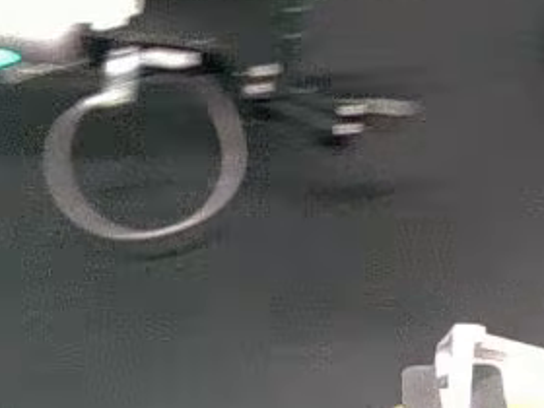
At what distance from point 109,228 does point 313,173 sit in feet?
0.378

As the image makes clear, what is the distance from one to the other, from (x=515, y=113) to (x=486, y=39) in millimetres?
88

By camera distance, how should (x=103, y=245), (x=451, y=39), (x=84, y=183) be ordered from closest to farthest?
(x=103, y=245) < (x=84, y=183) < (x=451, y=39)

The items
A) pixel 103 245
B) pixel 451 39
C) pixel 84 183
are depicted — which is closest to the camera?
pixel 103 245

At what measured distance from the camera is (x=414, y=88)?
1.667 ft

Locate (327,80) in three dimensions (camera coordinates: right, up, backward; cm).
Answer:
(3.7, 8.3, -50.9)

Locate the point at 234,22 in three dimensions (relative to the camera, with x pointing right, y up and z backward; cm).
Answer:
(-1.7, 8.3, -35.0)

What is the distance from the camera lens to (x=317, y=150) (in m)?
0.460

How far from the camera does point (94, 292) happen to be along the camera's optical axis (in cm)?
38.6

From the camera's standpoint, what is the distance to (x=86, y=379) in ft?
1.161

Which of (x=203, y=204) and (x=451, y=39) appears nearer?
(x=203, y=204)

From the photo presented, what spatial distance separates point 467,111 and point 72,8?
265 millimetres

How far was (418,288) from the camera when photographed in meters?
0.390

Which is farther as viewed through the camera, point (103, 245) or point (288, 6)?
point (103, 245)

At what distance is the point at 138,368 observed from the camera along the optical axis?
1.172 ft

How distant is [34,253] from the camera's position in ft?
1.316

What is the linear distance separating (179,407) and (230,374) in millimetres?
26

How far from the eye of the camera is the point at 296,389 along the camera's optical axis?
1.149 feet

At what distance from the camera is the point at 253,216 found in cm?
42.2

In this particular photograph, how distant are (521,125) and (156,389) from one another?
0.930 ft

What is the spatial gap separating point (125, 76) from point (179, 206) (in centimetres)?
10.1

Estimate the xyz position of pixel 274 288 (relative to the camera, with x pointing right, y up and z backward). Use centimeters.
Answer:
(0.3, -4.1, -38.9)

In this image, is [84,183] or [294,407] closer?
[294,407]
